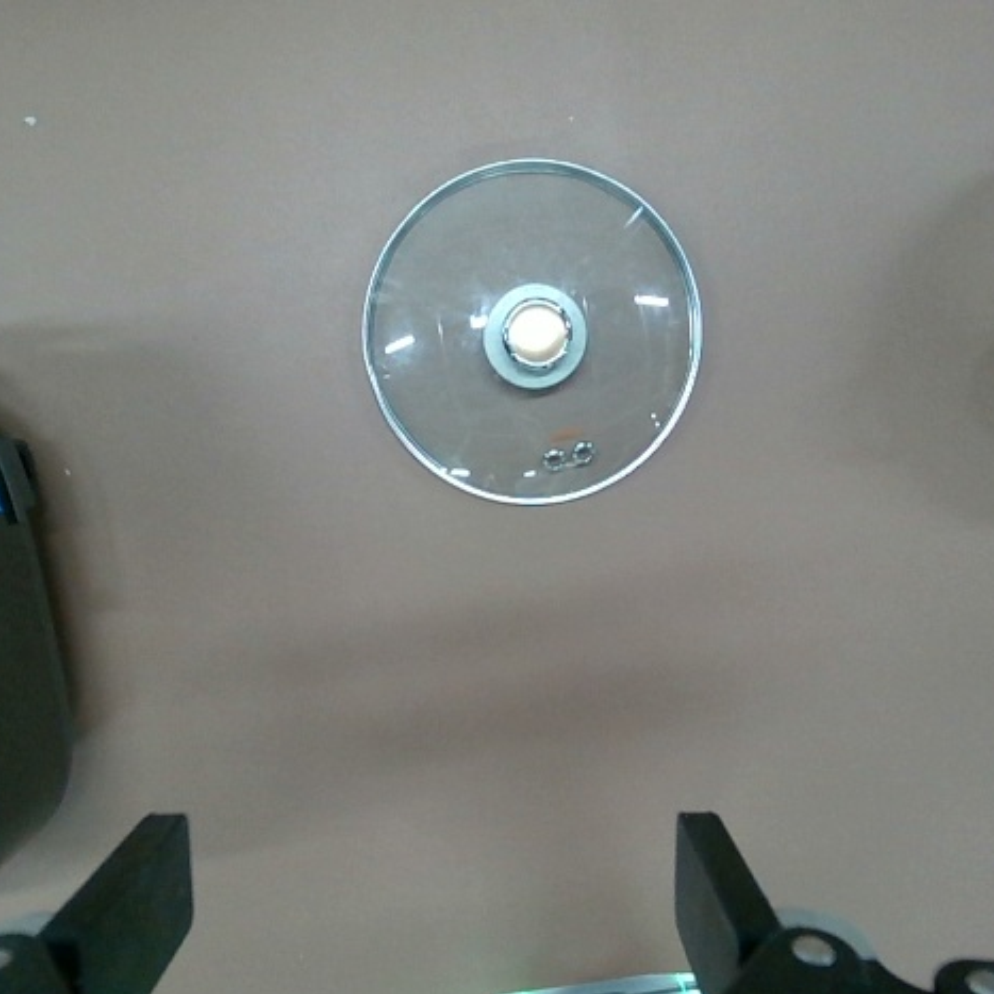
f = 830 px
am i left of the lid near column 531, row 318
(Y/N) Y.
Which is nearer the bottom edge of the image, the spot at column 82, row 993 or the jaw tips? The spot at column 82, row 993.
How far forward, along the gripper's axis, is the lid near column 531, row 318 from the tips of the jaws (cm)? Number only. 38.5
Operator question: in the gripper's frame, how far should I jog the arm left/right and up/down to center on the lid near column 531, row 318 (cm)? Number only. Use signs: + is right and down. [3.8, -16.0]
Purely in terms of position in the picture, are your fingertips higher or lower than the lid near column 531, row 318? Lower.
